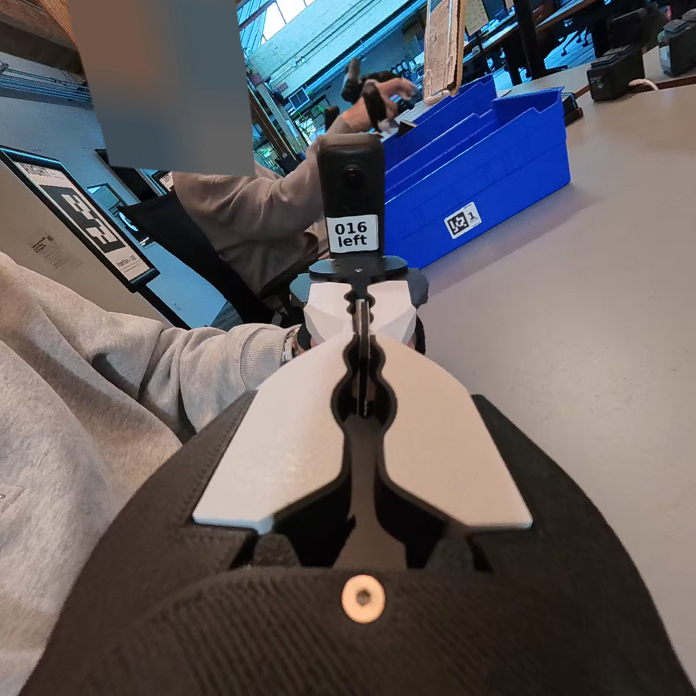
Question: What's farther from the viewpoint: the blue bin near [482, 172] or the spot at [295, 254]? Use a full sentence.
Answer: In this photo, of the blue bin near [482, 172] and the spot at [295, 254], the more distant one is the spot at [295, 254].

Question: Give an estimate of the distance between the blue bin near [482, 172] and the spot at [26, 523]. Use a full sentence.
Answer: The distance of the blue bin near [482, 172] from the spot at [26, 523] is about 508 millimetres.

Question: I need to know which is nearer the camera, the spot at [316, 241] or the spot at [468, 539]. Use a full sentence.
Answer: Comparing the spot at [316, 241] with the spot at [468, 539], the nearer to the camera is the spot at [468, 539].

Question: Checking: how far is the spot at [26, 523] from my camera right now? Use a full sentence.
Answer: The depth of the spot at [26, 523] is 231 millimetres.

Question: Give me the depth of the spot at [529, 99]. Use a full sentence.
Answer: The distance from the camera to the spot at [529, 99] is 435 millimetres.

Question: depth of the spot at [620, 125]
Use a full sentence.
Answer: Looking through the camera, the spot at [620, 125] is about 466 millimetres away.

